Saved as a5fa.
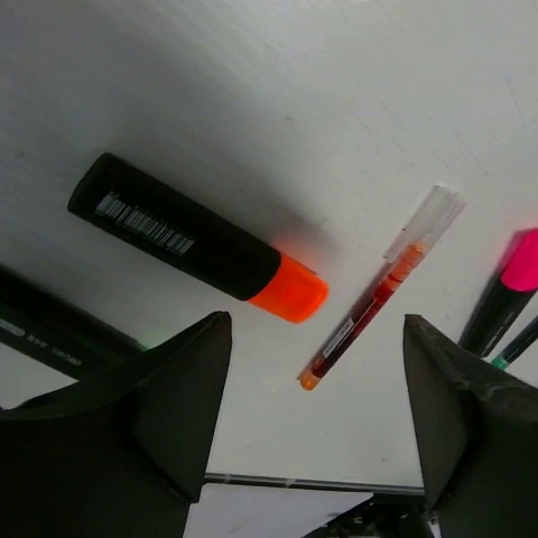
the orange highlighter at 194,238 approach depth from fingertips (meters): 0.025
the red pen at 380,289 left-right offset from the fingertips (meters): right 0.030
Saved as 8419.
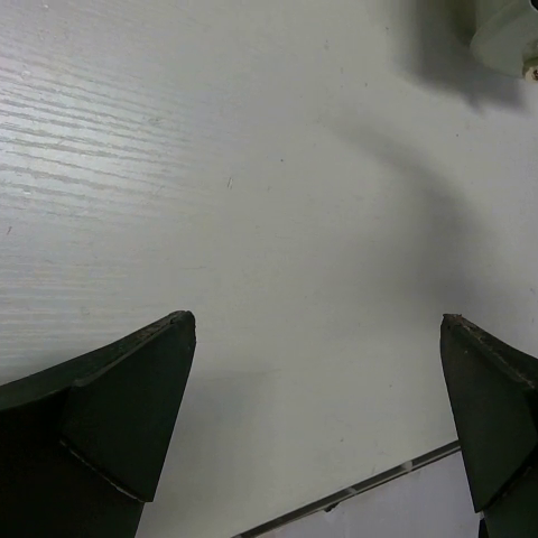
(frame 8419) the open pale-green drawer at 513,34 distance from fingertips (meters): 0.290
